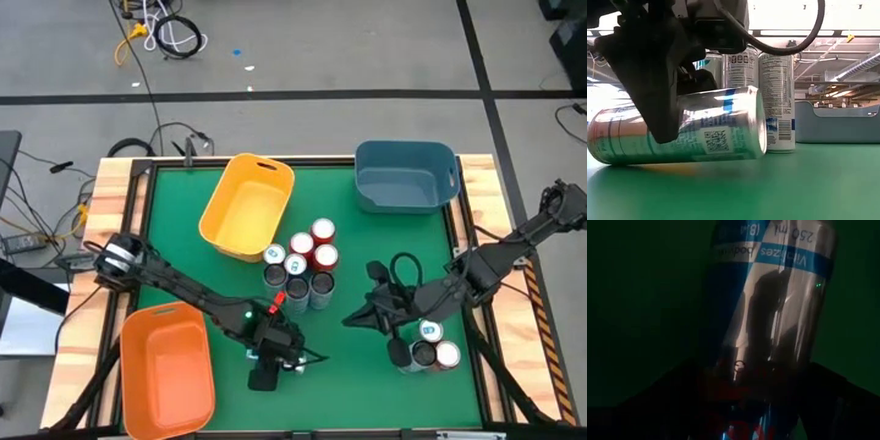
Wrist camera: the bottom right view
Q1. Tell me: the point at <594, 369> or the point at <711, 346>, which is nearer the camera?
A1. The point at <711, 346>, it seems.

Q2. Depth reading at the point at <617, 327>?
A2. 4.1 in from the camera.

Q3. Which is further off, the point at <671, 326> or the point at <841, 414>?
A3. The point at <671, 326> lies farther out.

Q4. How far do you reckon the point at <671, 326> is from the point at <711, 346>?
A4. It comes to 1.8 in.

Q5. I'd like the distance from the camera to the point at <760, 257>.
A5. Looks like 2.7 in.

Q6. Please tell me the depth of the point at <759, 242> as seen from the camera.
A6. Roughly 2.7 in.

